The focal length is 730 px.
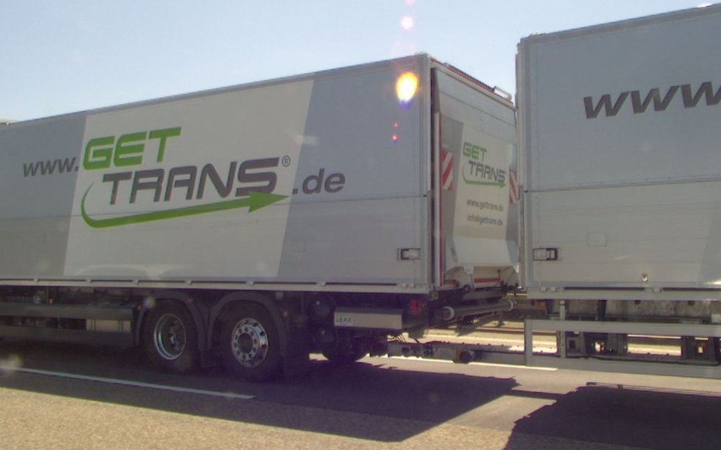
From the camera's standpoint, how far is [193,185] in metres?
9.65

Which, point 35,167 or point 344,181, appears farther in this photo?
point 35,167

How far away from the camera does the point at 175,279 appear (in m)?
9.71

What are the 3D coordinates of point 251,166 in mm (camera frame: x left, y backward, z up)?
(1354, -9137, 694)

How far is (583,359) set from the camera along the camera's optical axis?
25.7 feet

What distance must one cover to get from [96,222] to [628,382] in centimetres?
766

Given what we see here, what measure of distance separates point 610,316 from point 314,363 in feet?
15.9

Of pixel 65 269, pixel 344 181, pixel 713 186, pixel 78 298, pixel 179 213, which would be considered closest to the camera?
pixel 713 186

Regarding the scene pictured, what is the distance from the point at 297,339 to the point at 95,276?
355cm

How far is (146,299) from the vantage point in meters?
11.2

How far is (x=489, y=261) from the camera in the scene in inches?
343

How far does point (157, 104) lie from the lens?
10.0 metres

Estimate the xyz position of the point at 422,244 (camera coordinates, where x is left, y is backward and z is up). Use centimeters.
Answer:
(-66, -778, -20)

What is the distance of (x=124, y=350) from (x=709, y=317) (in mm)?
9312

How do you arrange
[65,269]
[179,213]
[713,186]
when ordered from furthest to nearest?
1. [65,269]
2. [179,213]
3. [713,186]

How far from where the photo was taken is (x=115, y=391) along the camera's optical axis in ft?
28.0

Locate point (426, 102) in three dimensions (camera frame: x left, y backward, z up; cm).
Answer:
(-71, -783, 125)

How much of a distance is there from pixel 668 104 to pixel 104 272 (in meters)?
7.76

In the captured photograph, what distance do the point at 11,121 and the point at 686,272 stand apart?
11.1m

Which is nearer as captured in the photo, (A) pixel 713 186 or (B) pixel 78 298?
(A) pixel 713 186

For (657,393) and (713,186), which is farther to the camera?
(657,393)

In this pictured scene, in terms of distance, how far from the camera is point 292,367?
8.80 metres

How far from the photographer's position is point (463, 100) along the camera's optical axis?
8.04 meters
